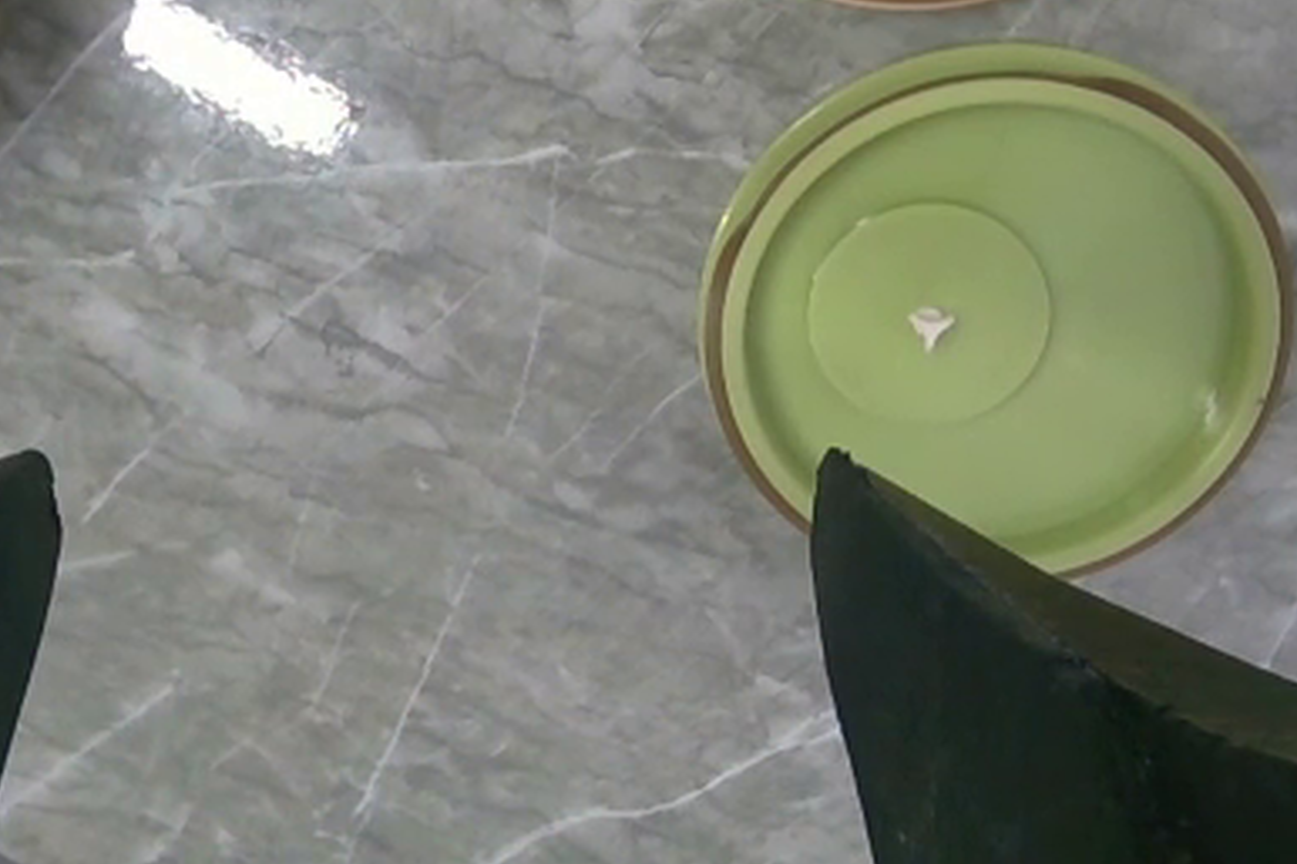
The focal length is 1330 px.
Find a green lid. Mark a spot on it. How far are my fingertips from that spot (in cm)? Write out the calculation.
Where the fingertips would meet: pixel (423, 490), depth ≈ 14.9 cm
Green lid: pixel (1002, 284), depth ≈ 26.1 cm
Ahead = object depth - fingertip depth = 26.1 - 14.9 = 11.2 cm
Right of the fingertips ≈ 11.1 cm
Down from the fingertips ≈ -2.7 cm
Total distance = sqrt(ahead^2 + right^2 + down^2) = sqrt(11.2^2 + 11.1^2 + (-2.7)^2) = 16.0 cm
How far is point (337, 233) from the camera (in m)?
0.300
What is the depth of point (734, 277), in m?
0.271
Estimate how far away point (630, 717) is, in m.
0.325
